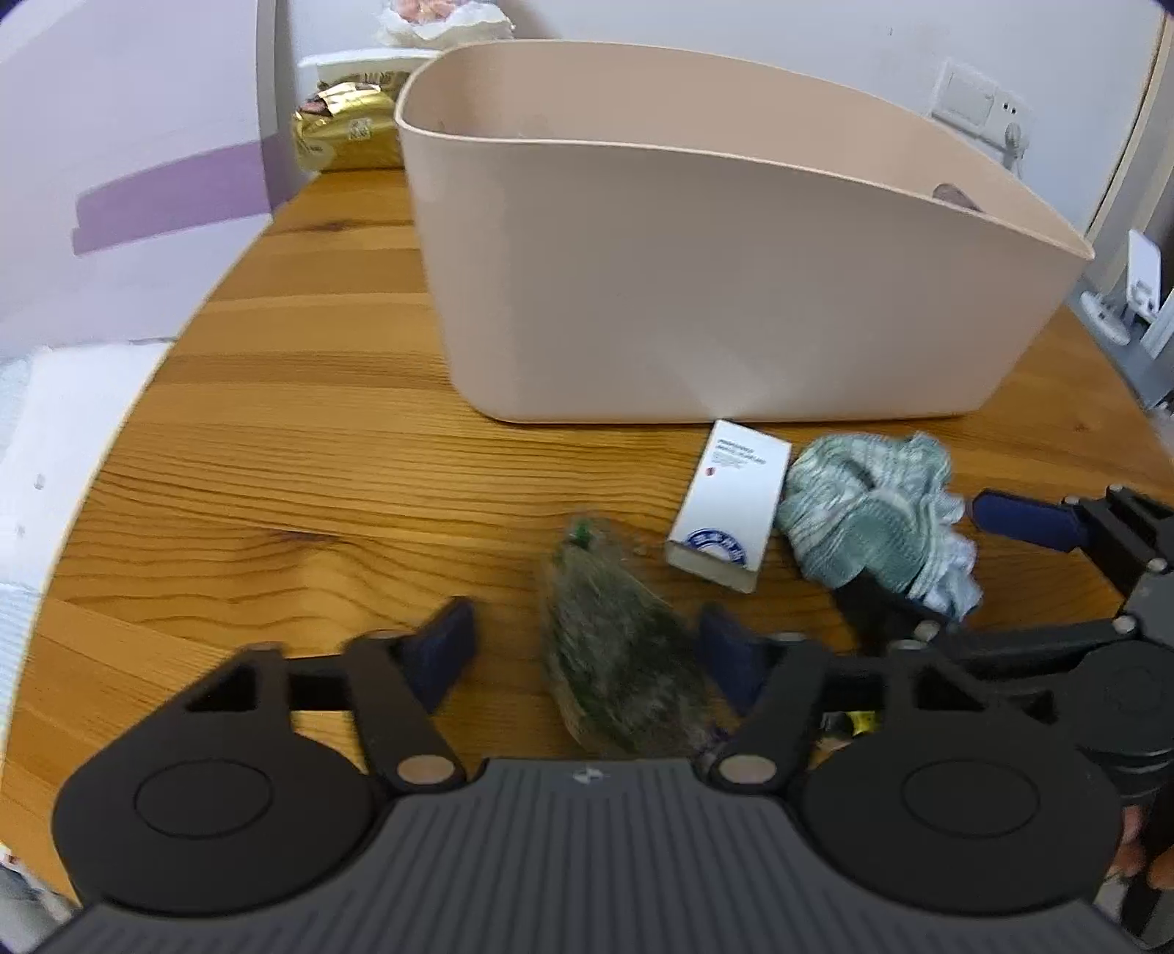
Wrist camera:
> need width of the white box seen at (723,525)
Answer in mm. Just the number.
31
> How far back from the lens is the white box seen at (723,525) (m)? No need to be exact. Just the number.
0.18
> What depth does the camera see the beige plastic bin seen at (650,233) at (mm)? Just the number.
135
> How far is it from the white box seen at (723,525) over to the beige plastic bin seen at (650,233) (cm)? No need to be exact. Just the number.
9
